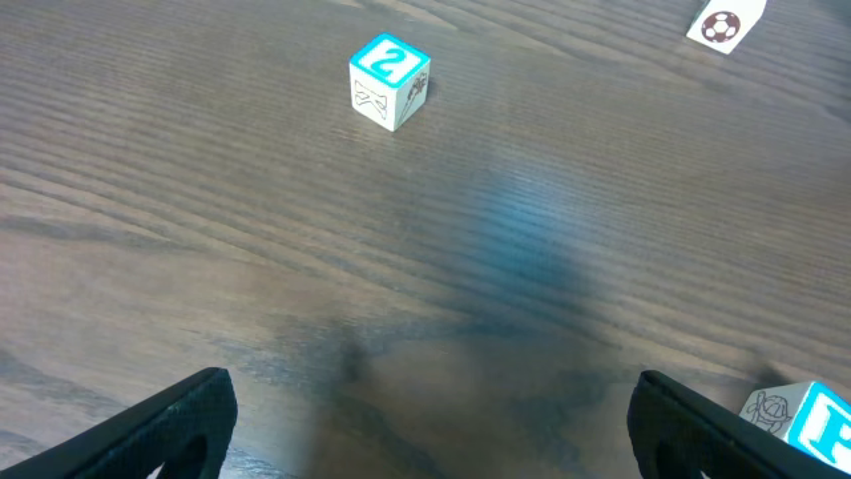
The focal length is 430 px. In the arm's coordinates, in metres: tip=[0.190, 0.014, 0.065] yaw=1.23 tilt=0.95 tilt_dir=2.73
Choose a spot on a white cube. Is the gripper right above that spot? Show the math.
White cube: pixel (388, 67)
Spot straight below the gripper: (403, 425)
Gap right in the picture: about -0.016 m
Gap up in the picture: about 0.155 m
Picture right, in the arm's axes = (cos(yaw), sin(yaw)) = (cos(1.23), sin(1.23)) = (0.334, 0.942)
Picture up, in the arm's axes = (-sin(yaw), cos(yaw)) = (-0.942, 0.334)
Move = gap right * picture right + gap up * picture up = -0.016 * (0.334, 0.942) + 0.155 * (-0.942, 0.334) = (-0.151, 0.037) m
Goal = tip + move = (0.190, 0.014) + (-0.151, 0.037) = (0.039, 0.051) m
Length of the move = sqrt((-0.151)^2 + 0.037^2) = 0.155 m
Lined up (within 0.02 m)? 0.155 >= 0.02, so no
